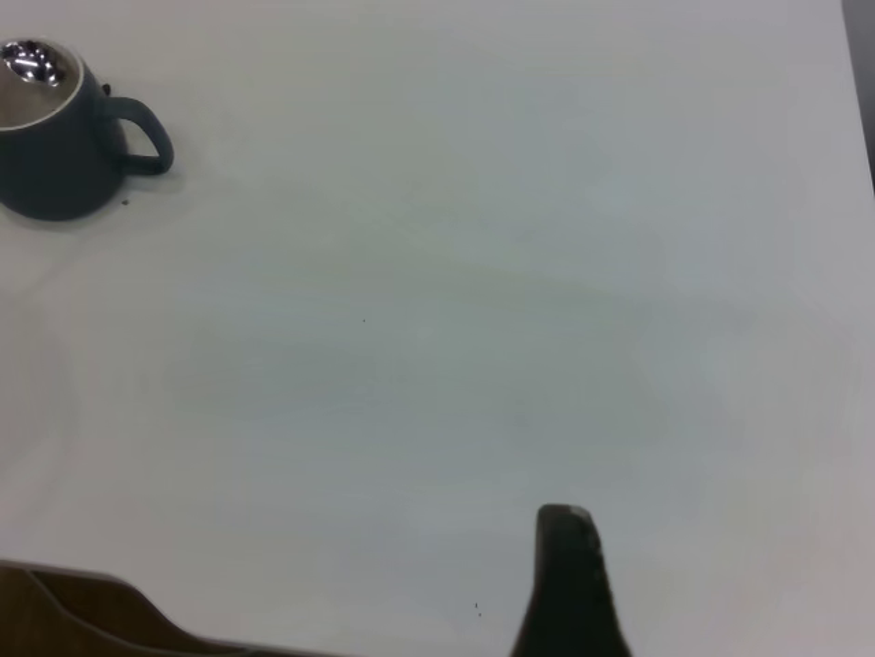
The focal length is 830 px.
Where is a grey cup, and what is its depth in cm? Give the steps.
Location: (55, 164)
Edges: (87, 65), (87, 215)
Apparent span = 215 - 65 = 150 px
Actual span ≈ 9.9 cm
Distance = focal length * actual span / apparent span = 830 * 9.9 / 150 = 54.8 cm
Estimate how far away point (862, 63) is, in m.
0.685
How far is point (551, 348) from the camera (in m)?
0.523
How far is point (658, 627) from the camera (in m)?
0.443
